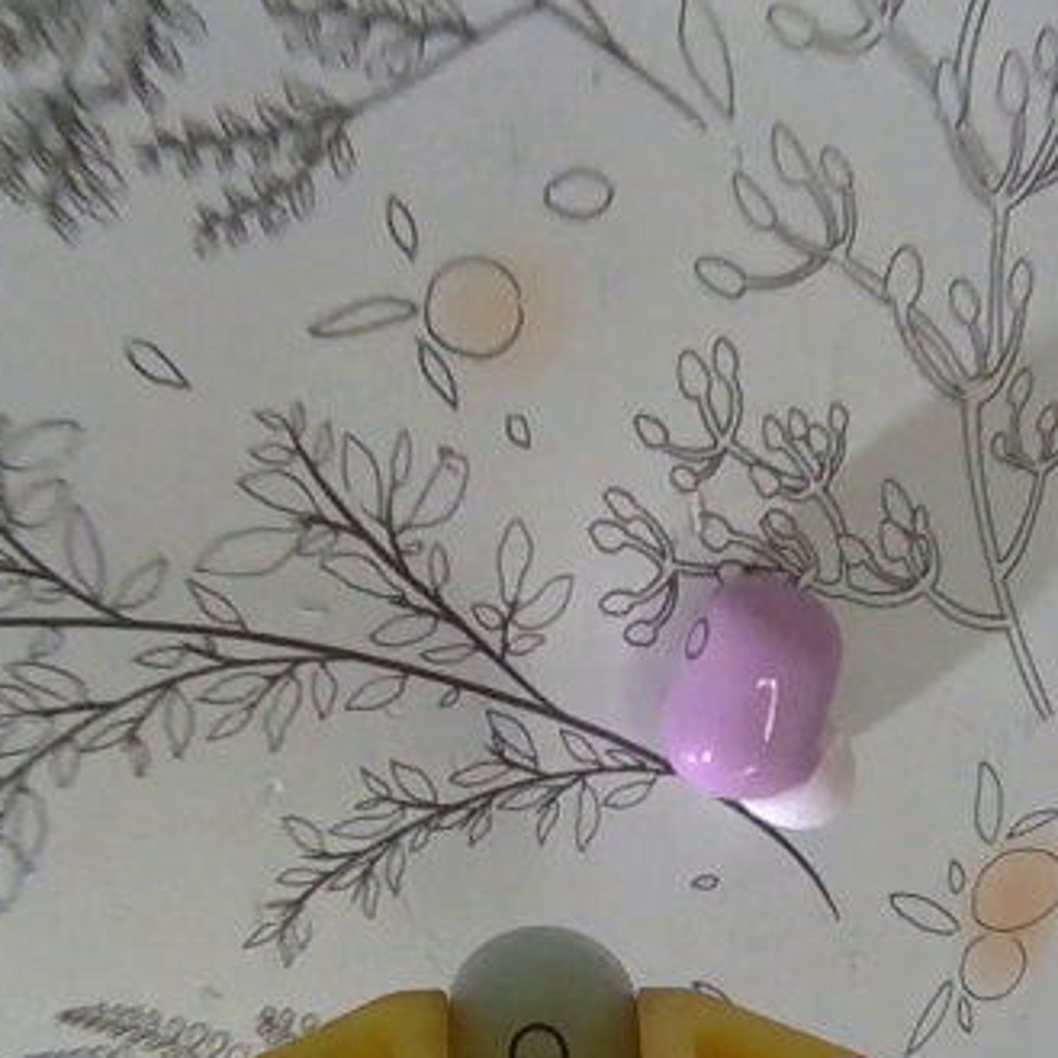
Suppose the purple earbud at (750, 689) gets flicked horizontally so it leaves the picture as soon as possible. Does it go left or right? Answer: Right
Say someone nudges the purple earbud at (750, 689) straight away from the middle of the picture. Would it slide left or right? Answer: Right
